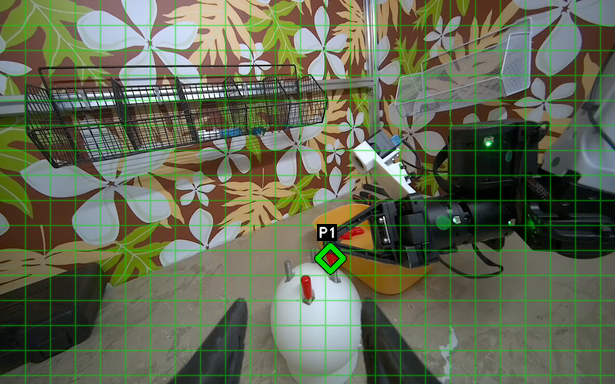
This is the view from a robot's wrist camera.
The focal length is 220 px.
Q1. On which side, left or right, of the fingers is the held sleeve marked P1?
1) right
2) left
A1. 1

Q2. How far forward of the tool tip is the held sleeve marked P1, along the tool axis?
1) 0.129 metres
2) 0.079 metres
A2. 1

